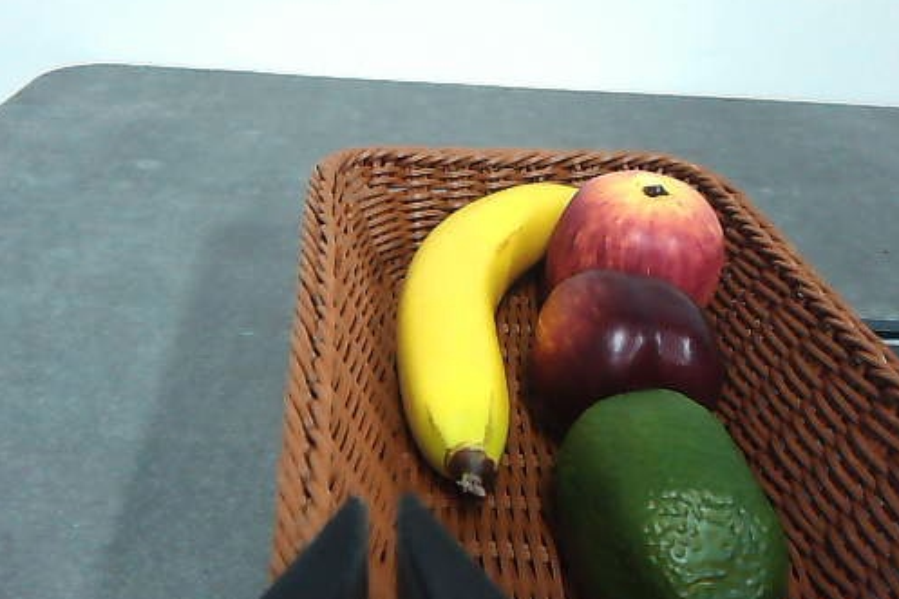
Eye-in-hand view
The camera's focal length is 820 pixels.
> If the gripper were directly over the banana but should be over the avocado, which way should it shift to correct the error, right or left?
right
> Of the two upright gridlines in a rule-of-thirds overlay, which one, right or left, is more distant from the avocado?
left
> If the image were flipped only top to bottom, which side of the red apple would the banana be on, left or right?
left
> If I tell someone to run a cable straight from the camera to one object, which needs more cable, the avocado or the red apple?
the red apple
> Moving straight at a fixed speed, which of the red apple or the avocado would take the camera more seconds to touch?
the red apple
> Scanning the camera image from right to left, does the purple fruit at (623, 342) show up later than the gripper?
no
